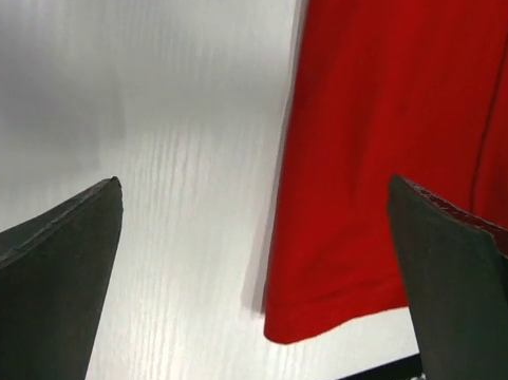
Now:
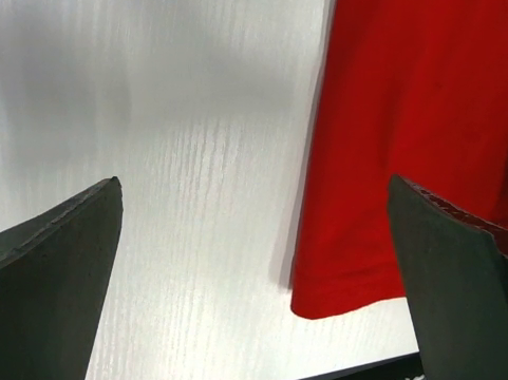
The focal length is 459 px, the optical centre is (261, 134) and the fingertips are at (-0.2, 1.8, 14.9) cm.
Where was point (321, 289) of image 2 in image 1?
[294, 313]
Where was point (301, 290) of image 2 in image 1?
[274, 315]
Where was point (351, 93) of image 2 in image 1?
[321, 107]
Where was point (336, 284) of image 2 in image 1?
[308, 307]
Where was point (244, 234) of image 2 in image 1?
[216, 262]
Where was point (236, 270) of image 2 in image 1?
[208, 300]
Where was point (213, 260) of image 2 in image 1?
[185, 291]
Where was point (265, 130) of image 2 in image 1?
[237, 145]
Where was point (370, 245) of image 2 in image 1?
[341, 266]
